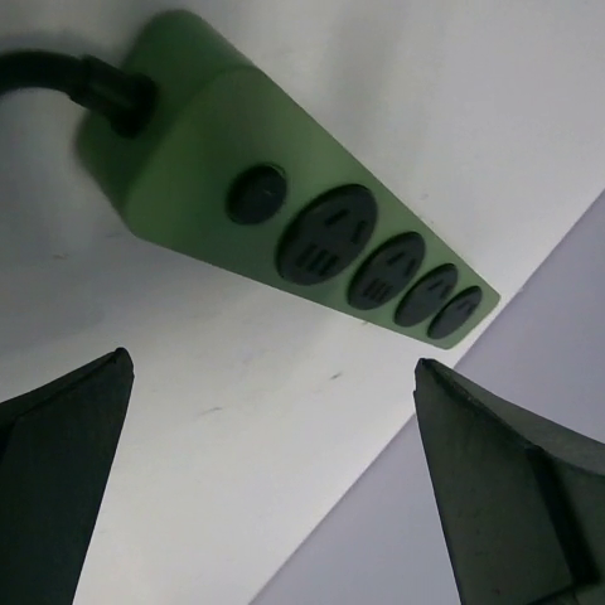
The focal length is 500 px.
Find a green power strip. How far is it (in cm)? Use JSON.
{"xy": [235, 182], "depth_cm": 11.7}
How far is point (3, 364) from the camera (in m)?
0.152
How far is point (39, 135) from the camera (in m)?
0.112
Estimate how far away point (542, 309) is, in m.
0.379
